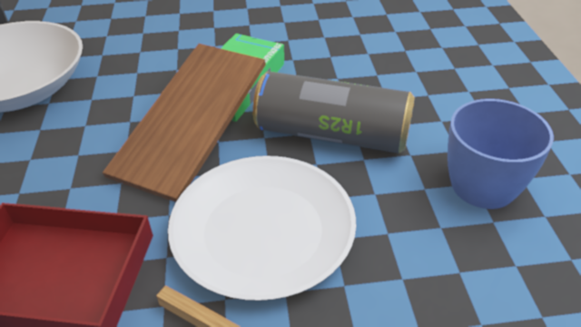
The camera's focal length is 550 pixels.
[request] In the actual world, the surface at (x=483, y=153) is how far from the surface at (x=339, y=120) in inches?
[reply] 4.9
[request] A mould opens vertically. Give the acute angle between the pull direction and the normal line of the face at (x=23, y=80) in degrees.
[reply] 0
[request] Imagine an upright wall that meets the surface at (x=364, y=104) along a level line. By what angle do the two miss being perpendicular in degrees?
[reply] 31
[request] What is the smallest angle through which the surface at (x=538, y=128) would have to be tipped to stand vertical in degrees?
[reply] 2
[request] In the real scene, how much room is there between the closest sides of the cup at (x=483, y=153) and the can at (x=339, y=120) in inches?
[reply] 1.3
